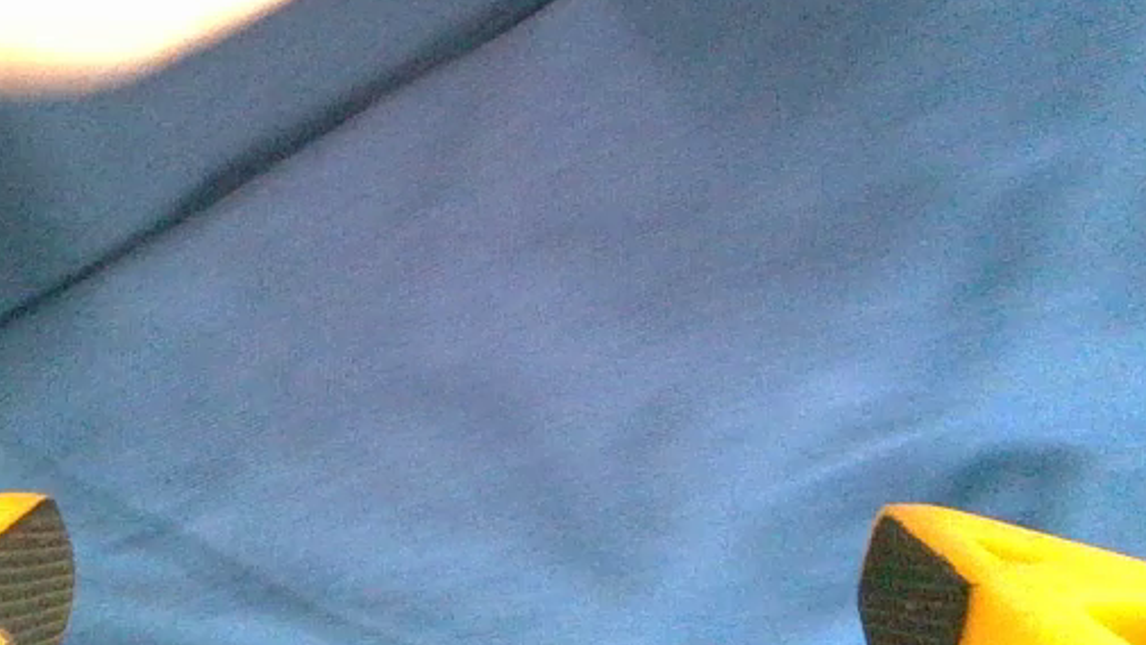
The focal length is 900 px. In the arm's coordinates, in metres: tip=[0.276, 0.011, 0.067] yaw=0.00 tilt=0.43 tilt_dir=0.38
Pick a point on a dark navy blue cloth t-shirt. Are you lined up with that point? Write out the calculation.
Dark navy blue cloth t-shirt: pixel (609, 348)
Spot straight below the gripper: (329, 341)
Gap right in the image ≈ 0.051 m
Gap up in the image ≈ -0.010 m
Image right, in the arm's axes = (cos(yaw), sin(yaw)) = (cos(0.00), sin(0.00)) = (1.000, 0.000)
Image up, in the arm's axes = (-sin(yaw), cos(yaw)) = (0.000, 1.000)
Move = gap right · image right + gap up · image up = 0.051 · (1.000, 0.000) + (-0.010) · (0.000, 1.000) = (0.051, -0.010) m
New position = tip + move = (0.276, 0.011) + (0.051, -0.010) = (0.327, 0.001) m
Distance to move = √(0.051² + (-0.010)²) = 0.052 m
Lined up (within 0.02 m)? 0.052 ≥ 0.02, so no
